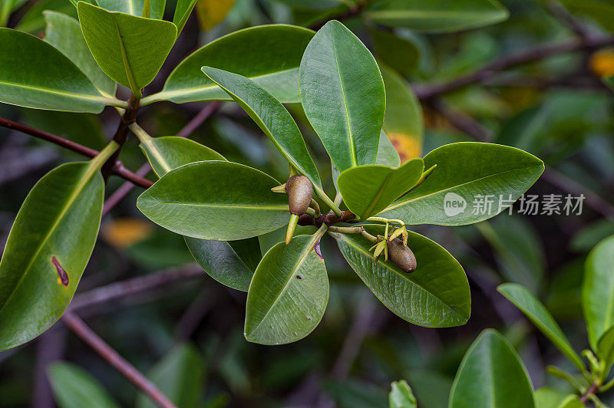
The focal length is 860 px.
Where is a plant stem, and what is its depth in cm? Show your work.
Location: (121, 133)
Edge pixels: (104, 179), (136, 97)
Apparent size = √((136 − 104)² + (179 − 97)²) = 88 px
Physical size ≈ 5.6 cm
Depth = focal length × physical size / apparent size = 860 × 5.6 / 88 = 54.7 cm
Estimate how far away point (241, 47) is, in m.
0.571
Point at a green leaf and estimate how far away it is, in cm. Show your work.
Location: (243, 60)
Edge pixels: (143, 98), (312, 37)
Apparent size = √((312 − 143)² + (98 − 37)²) = 180 px
Physical size ≈ 12.0 cm
Depth = focal length × physical size / apparent size = 860 × 12.0 / 180 = 57.3 cm
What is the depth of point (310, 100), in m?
0.523
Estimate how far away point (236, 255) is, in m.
0.539
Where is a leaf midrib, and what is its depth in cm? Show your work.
Location: (450, 187)
Edge pixels: (380, 212), (529, 167)
Apparent size = √((529 − 380)² + (212 − 167)²) = 156 px
Physical size ≈ 9.5 cm
Depth = focal length × physical size / apparent size = 860 × 9.5 / 156 = 52.4 cm
